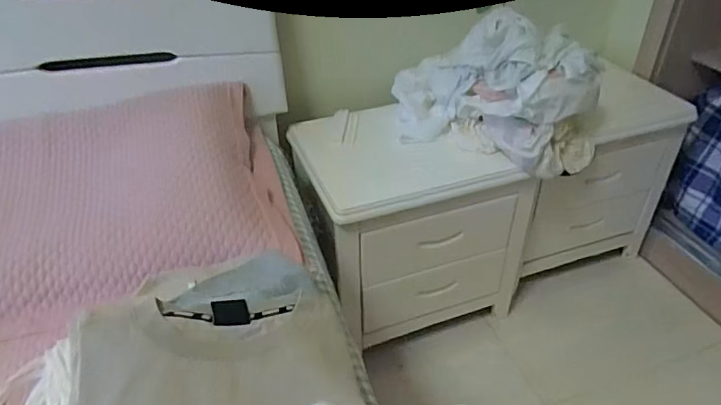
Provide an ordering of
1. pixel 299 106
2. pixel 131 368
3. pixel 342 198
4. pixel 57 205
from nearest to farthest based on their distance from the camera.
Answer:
pixel 131 368 < pixel 57 205 < pixel 342 198 < pixel 299 106

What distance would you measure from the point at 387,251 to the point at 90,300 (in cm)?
56.3

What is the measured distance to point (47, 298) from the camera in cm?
76.2

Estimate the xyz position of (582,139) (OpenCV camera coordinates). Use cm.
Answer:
(50.0, -14.1, 118.8)

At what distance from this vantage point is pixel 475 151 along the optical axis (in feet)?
3.724

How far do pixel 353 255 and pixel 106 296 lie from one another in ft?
1.562

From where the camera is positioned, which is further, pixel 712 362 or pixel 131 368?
pixel 712 362

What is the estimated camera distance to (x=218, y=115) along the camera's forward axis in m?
1.000

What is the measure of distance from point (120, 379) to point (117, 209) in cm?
37.9

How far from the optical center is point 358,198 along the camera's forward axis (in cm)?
103.7

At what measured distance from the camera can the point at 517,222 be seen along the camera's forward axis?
4.071 feet

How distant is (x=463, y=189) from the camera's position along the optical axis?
3.540ft

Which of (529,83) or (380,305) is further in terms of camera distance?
(380,305)

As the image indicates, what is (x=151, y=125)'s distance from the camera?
94.3 centimetres

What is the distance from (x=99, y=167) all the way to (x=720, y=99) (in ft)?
5.249

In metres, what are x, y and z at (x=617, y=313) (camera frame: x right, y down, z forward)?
(0.764, 0.330, 1.569)

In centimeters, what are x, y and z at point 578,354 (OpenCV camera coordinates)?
(63.1, 44.1, 152.5)

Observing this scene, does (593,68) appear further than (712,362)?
No

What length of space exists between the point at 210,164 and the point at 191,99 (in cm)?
17.2

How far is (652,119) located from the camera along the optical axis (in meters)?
1.448

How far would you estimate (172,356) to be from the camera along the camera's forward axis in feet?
1.770

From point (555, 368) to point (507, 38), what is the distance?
0.944 meters

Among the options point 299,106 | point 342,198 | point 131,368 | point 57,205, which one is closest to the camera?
point 131,368
